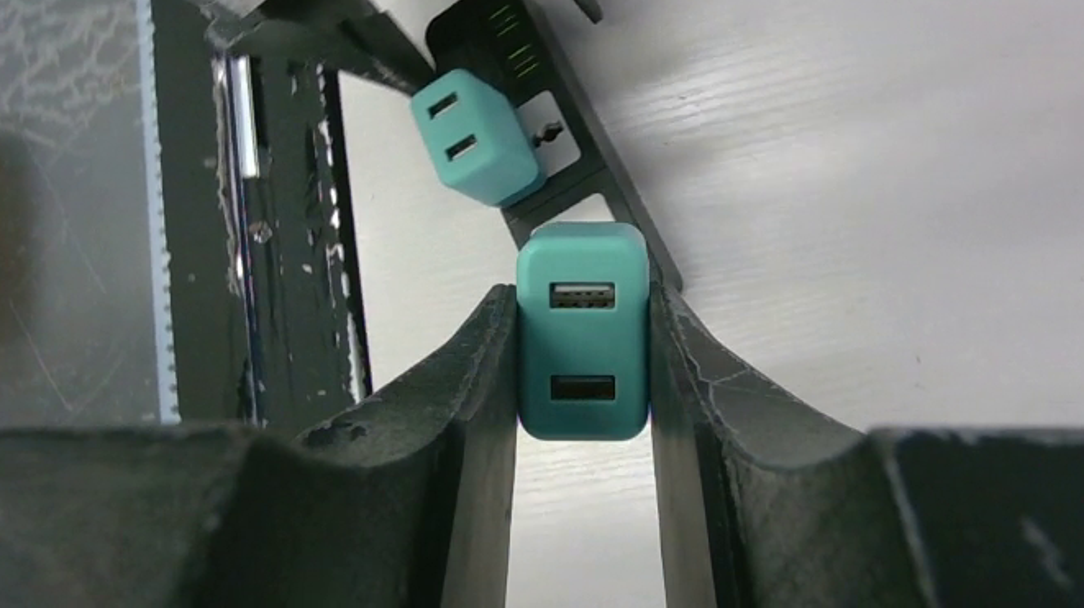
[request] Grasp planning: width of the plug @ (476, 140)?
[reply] I'd put it at 3.5cm.
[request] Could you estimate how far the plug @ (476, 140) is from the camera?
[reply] It's about 24.4cm away.
